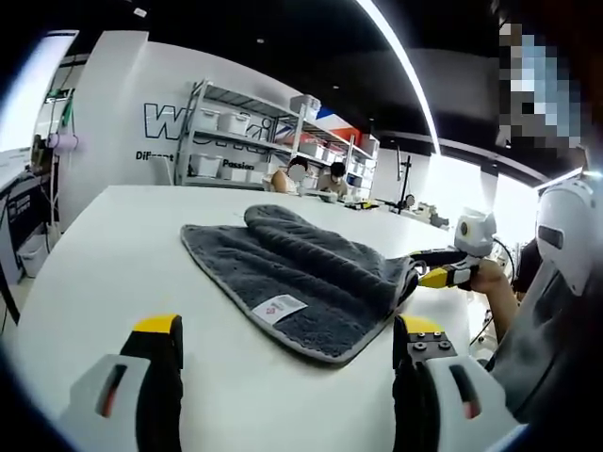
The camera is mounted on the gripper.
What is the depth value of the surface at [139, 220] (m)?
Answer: 0.341 m
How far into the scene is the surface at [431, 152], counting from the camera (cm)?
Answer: 492.7 cm
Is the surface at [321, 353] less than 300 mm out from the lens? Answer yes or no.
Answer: yes
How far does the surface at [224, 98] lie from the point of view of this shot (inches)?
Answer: 80.7 in
